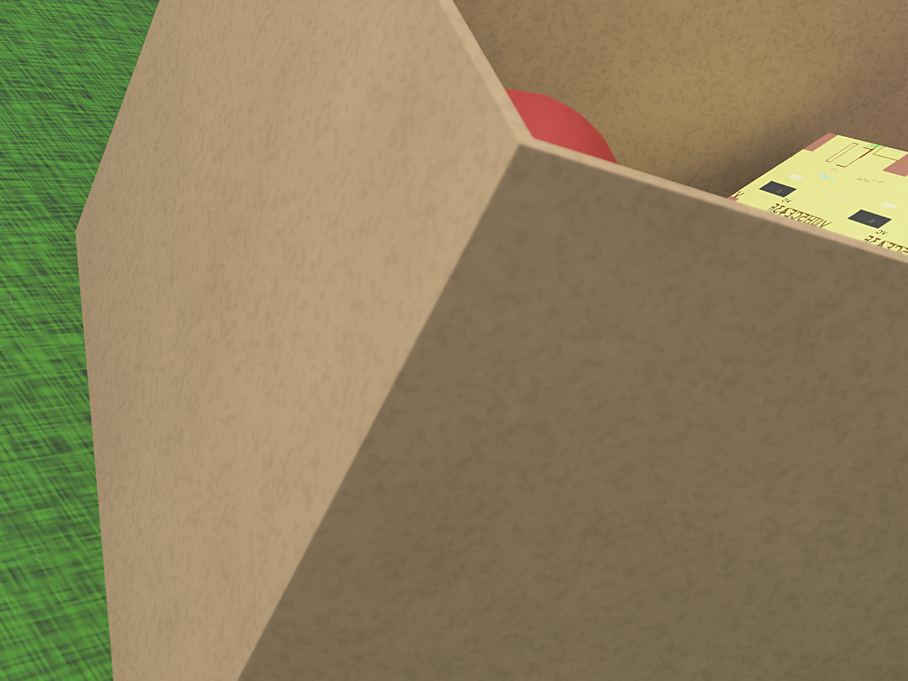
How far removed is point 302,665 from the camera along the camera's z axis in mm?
327

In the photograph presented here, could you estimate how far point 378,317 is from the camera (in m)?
0.296

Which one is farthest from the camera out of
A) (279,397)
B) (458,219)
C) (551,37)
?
(551,37)

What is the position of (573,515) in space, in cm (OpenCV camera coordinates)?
(2.6, 3.9, 31.9)

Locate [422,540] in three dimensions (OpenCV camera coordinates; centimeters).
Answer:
(-0.7, 4.3, 31.2)

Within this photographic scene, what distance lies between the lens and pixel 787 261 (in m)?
0.290

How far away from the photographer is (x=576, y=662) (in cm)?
35.2

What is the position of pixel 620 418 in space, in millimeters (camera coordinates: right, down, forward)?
(35, 16, 305)

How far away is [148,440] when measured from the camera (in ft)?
1.409

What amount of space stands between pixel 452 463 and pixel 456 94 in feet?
0.248

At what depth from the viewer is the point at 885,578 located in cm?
36.2

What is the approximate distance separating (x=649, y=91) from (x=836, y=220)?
10.2 cm

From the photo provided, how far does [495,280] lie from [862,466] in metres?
0.112

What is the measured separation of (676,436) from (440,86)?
9.1cm

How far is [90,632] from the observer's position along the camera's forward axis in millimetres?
421

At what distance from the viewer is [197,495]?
0.377 meters

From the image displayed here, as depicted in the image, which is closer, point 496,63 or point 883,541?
point 883,541

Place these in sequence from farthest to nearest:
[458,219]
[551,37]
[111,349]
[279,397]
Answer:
[551,37], [111,349], [279,397], [458,219]

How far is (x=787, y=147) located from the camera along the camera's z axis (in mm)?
649

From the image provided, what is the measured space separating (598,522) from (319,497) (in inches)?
2.50

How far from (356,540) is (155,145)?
0.770 feet

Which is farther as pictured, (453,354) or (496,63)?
(496,63)

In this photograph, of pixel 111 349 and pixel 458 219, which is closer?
pixel 458 219
